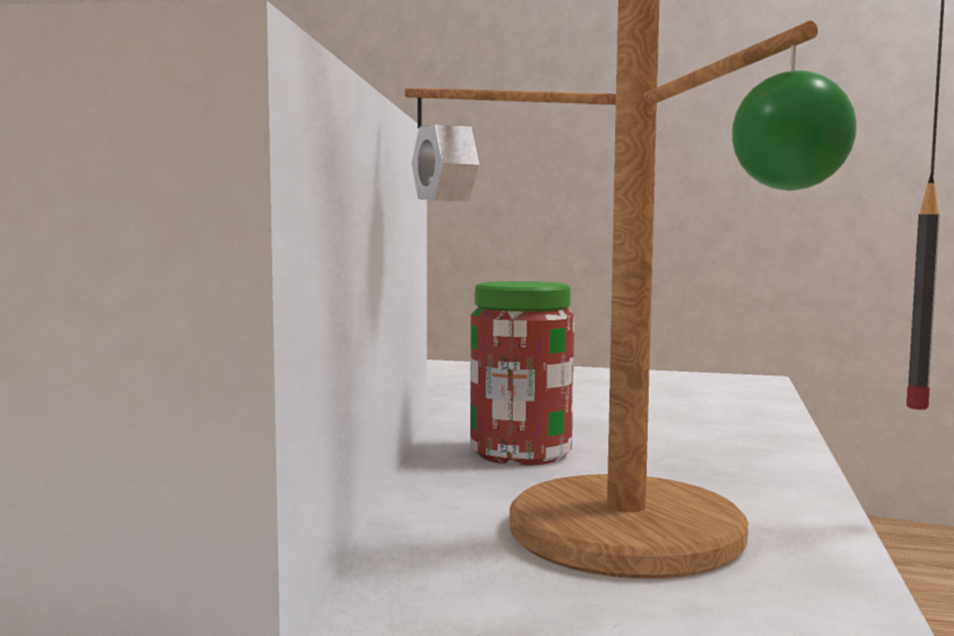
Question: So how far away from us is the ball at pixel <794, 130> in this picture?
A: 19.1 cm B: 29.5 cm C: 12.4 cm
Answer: B

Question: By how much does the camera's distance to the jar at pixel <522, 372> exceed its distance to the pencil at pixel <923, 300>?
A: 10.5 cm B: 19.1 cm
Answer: A

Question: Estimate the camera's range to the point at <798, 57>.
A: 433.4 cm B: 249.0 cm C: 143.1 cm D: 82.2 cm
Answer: B

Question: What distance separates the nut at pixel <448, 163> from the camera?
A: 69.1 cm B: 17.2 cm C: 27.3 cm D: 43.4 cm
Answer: D

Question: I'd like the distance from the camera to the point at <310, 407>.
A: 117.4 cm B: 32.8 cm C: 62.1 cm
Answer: B

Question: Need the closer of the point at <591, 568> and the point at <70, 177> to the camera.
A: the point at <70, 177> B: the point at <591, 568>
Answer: A

